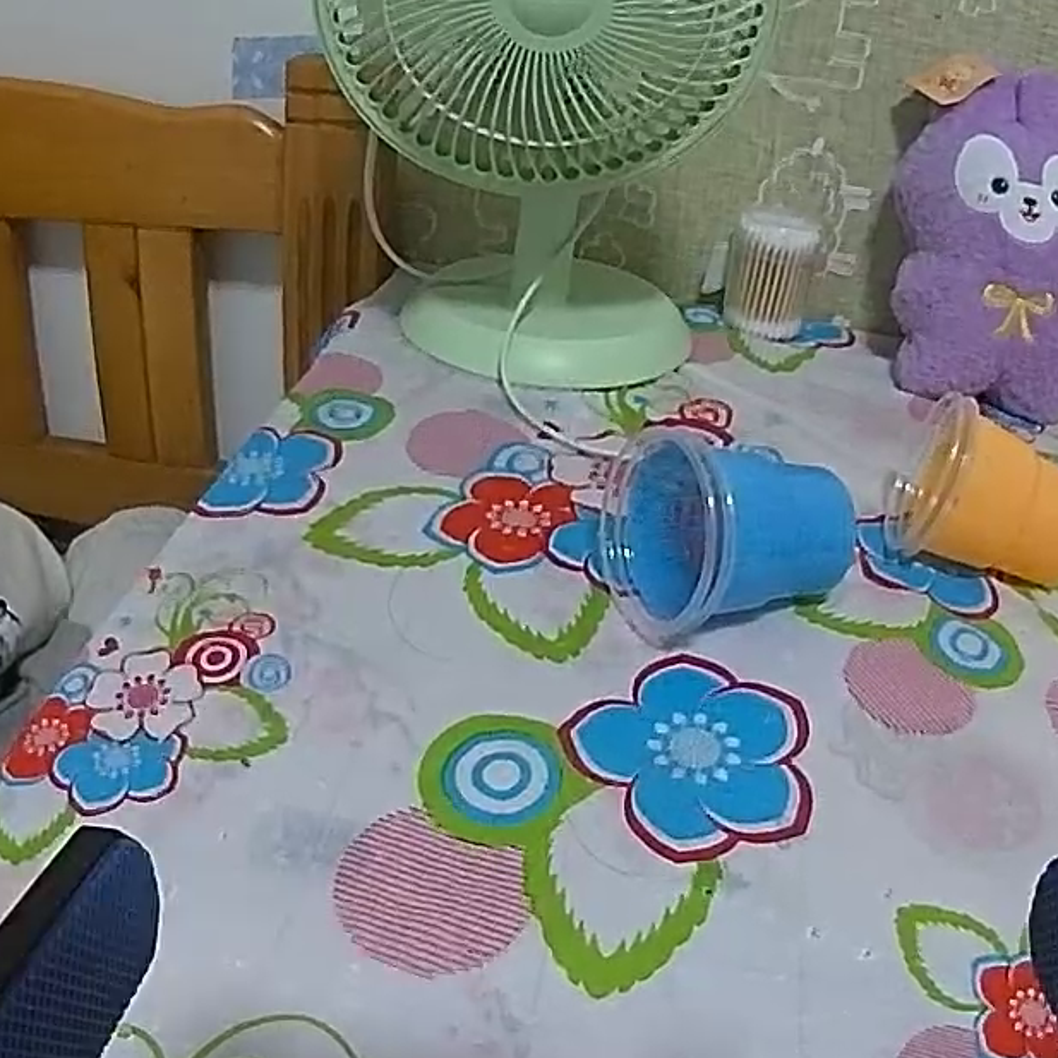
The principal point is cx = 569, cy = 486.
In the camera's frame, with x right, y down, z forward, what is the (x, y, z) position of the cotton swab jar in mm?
(122, -165, 651)
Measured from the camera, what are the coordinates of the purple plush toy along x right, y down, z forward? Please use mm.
(247, -178, 572)
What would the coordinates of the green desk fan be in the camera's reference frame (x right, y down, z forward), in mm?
(-14, -212, 439)
